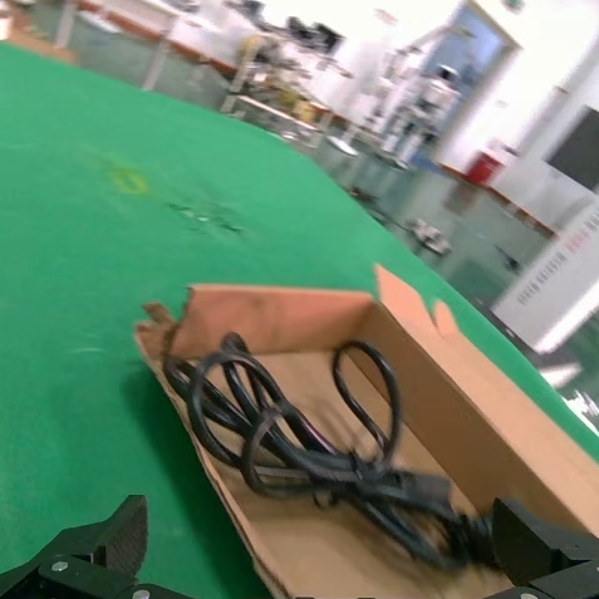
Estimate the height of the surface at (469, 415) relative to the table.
It's 4.0 cm up.
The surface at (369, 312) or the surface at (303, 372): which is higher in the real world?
It's the surface at (369, 312).
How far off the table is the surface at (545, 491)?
It's 4.3 cm up.
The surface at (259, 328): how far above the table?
It's 2.4 cm up.
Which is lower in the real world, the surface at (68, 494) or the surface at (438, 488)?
The surface at (68, 494) is lower.
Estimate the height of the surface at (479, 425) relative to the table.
It's 4.1 cm up.
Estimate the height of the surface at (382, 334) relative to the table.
It's 3.3 cm up.
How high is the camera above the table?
The camera is at 20.1 cm.
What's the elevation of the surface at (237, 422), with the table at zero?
It's 2.2 cm up.
